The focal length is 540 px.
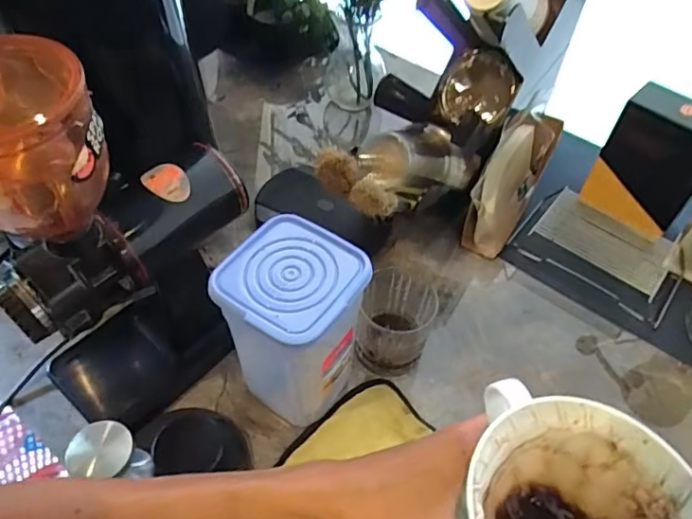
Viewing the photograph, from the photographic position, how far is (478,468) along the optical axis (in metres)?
0.252

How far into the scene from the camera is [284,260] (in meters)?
0.441

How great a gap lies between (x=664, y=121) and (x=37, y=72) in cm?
62.7

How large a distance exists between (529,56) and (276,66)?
1.679 feet

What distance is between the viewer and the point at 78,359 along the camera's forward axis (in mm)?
563

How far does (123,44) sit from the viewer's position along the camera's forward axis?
50.2cm

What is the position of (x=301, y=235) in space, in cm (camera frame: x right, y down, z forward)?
(-3.7, -2.0, 45.4)

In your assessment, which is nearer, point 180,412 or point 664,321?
point 180,412

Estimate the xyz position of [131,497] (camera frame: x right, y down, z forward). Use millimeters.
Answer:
(-127, 141, 322)

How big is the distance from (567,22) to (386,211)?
0.349 metres

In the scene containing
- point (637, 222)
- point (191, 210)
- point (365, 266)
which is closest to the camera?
point (365, 266)

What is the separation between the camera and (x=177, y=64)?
90.4 cm

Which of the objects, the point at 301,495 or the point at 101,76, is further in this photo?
the point at 101,76

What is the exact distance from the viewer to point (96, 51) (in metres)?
0.486

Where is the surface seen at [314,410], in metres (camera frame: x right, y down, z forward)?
(-0.031, 0.147, 0.532)

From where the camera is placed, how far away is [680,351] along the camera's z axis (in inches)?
24.85

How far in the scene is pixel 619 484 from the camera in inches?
10.87

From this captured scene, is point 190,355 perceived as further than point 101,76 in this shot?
Yes

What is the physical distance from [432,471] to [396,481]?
21 mm

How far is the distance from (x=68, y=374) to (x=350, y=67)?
0.577m

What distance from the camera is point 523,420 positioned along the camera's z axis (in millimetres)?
273

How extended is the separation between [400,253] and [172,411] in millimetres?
332

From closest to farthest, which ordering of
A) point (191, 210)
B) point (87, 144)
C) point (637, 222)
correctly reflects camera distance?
point (87, 144), point (191, 210), point (637, 222)
